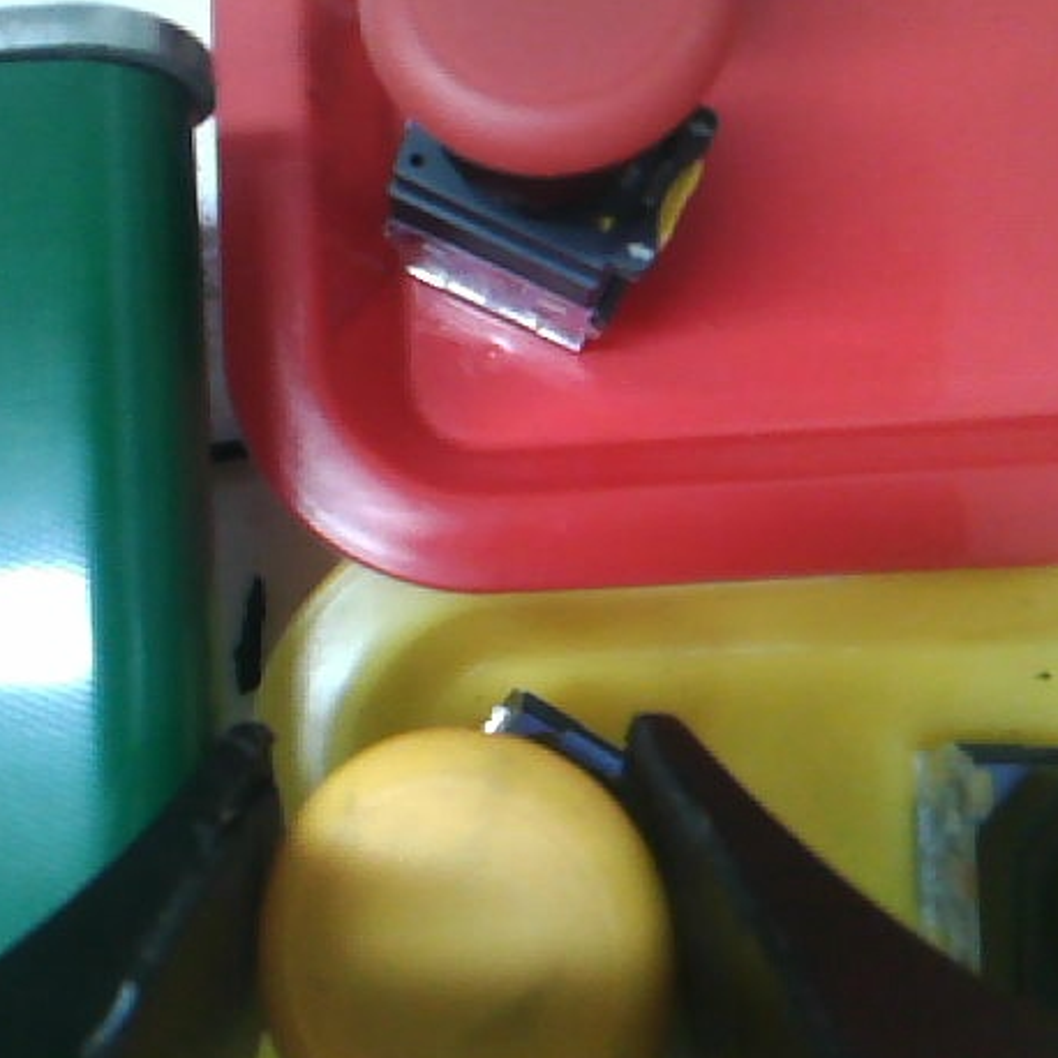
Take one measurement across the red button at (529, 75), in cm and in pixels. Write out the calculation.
Physical size ≈ 3.4 cm
Edges: (380, 75), (714, 75)
Apparent size = 714 - 380 = 334 px
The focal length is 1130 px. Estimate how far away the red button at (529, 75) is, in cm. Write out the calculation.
Depth = focal length * physical size / apparent size = 1130 * 3.4 / 334 = 11.5 cm
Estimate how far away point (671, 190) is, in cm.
15.1
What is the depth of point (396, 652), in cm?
16.3
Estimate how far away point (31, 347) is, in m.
0.12
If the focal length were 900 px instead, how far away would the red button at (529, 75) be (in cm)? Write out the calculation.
Depth = focal length * physical size / apparent size = 900 * 3.4 / 334 = 9.2 cm
